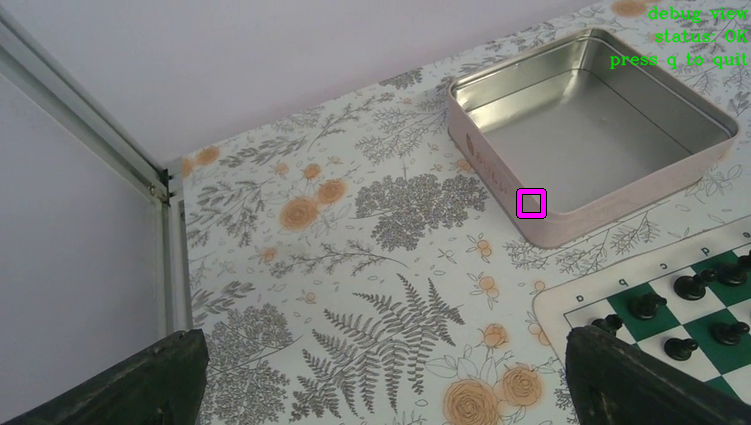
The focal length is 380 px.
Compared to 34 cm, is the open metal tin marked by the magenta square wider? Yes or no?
no
